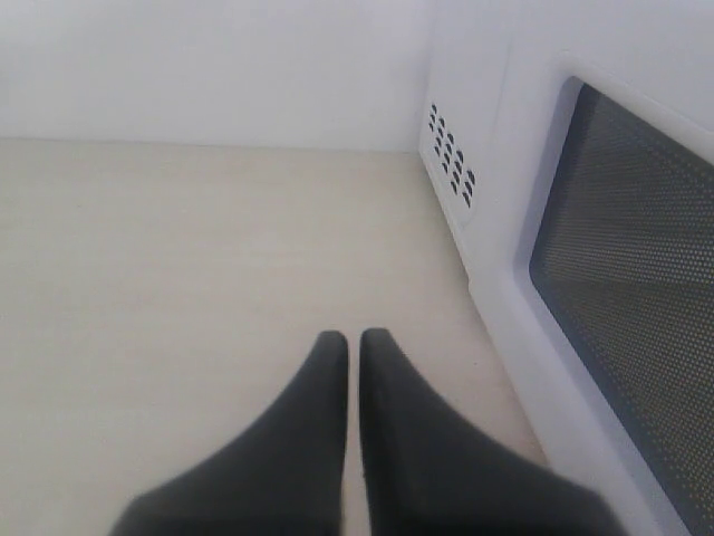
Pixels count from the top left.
Who is nearer to the camera, the white wall located at column 213, row 66 or the spot at pixel column 227, row 404?
1: the spot at pixel column 227, row 404
2: the white wall located at column 213, row 66
1
Compute the depth of the spot at pixel column 340, row 359 in camera coordinates.
1: 2 in
2: 4 in
2
which is nearer, the spot at pixel column 220, row 403 or the spot at pixel column 285, row 106
1: the spot at pixel column 220, row 403
2: the spot at pixel column 285, row 106
1
Using depth, how far is the white wall located at column 213, row 66 from the spot at pixel column 220, row 403?
1: 8 in
2: 15 in
3: 2 in
4: 4 in
2
what depth is the spot at pixel column 449, row 210 at
1: 11 in
2: 18 in
2
Work out how far the spot at pixel column 285, row 106 is from the spot at pixel column 227, row 404.
1: 15 in
2: 9 in
1
